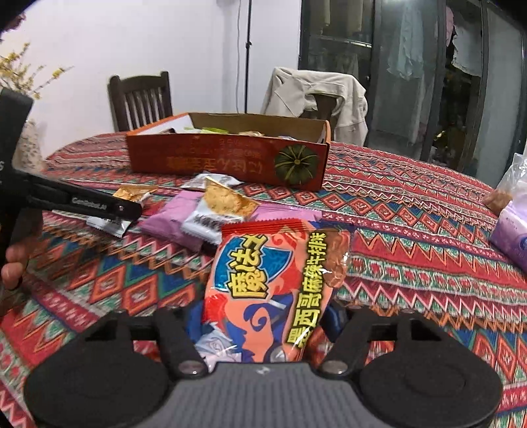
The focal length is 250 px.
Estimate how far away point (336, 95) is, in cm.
101.4
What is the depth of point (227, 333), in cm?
10.6
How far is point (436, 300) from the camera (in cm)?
17.2
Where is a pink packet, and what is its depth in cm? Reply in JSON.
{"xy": [163, 225], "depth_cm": 22.5}
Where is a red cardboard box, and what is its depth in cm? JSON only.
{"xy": [269, 159], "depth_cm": 31.2}
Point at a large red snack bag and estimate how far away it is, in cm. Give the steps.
Position in the image: (277, 272)
Edge pixels: (208, 280), (330, 298)
Size in pixels = sqrt((330 - 208)^2 + (298 - 280)^2) = 123 px
Actual size ≈ 6.4 cm
Distance = focal length * actual size / size in pixels = 250 * 6.4 / 123 = 13.0 cm
